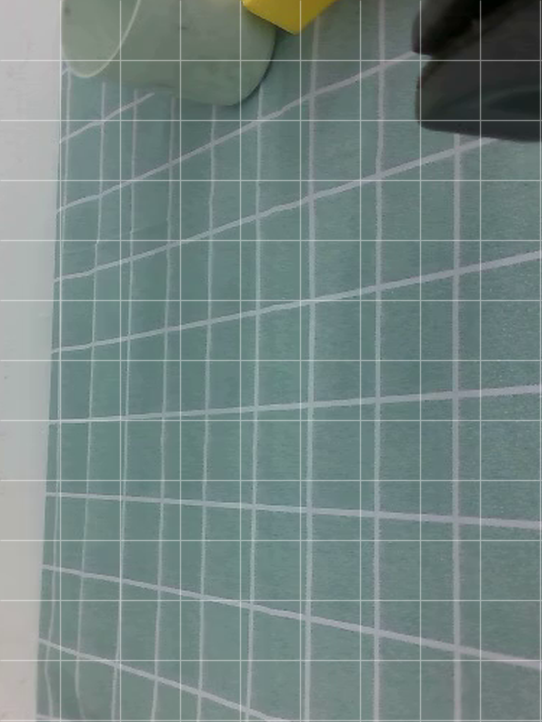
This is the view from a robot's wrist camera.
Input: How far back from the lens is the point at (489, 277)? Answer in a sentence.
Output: The depth of the point at (489, 277) is 352 mm.
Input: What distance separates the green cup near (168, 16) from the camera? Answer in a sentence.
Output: The camera sees the green cup near (168, 16) at a depth of 425 mm.
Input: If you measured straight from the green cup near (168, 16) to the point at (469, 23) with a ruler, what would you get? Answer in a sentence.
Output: Between the green cup near (168, 16) and the point at (469, 23), the distance is 356 mm.
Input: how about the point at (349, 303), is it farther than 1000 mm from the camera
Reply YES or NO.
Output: NO
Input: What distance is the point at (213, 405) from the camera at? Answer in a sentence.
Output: The distance from the camera to the point at (213, 405) is 495 mm.
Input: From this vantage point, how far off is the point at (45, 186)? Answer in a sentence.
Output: Along the camera's viewing axis, the point at (45, 186) is 682 mm out.
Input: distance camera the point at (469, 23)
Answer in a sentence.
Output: In camera coordinates, the point at (469, 23) has a depth of 100 mm.
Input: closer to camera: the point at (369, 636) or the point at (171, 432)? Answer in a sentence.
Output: Of the point at (369, 636) and the point at (171, 432), the shallower in depth is the point at (369, 636).
